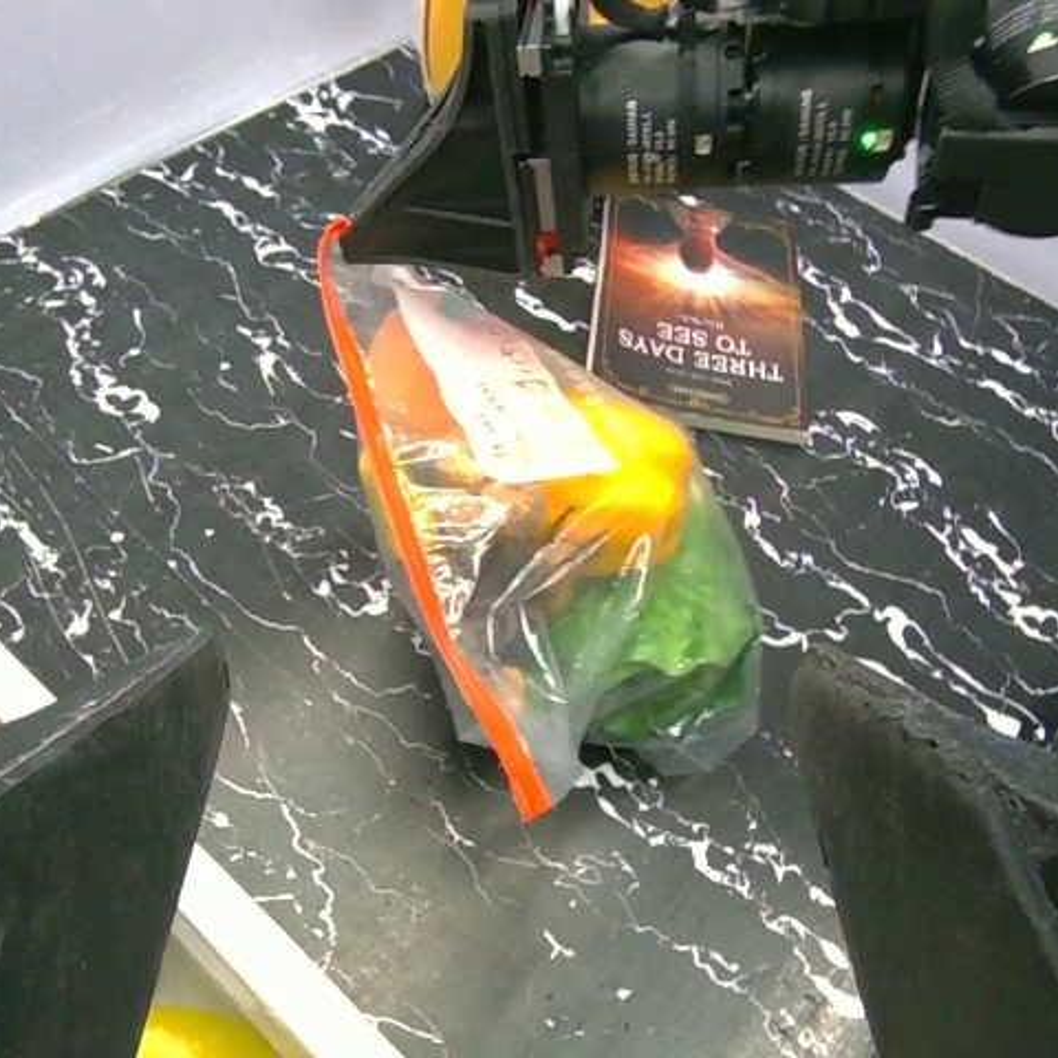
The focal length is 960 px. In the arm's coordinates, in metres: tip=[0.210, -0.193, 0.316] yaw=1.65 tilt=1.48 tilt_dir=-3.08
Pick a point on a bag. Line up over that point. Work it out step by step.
Bag: pixel (556, 534)
Going straight down, the gripper lands at: (420, 992)
Error right in the image ≈ 0.036 m
Error up in the image ≈ 0.133 m
Image right, in the arm's axes = (cos(yaw), sin(yaw)) = (cos(1.65), sin(1.65)) = (-0.079, 0.997)
Image up, in the arm's axes = (-sin(yaw), cos(yaw)) = (-0.997, -0.079)
Move = error right × image right + error up × image up = 0.036 × (-0.079, 0.997) + 0.133 × (-0.997, -0.079) = (-0.135, 0.025) m
Target = tip + move = (0.210, -0.193) + (-0.135, 0.025) = (0.075, -0.168) m
Distance to move = √((-0.135)² + 0.025²) = 0.137 m
Lined up to begin with (within 0.02 m)? 0.137 ≥ 0.02, so no
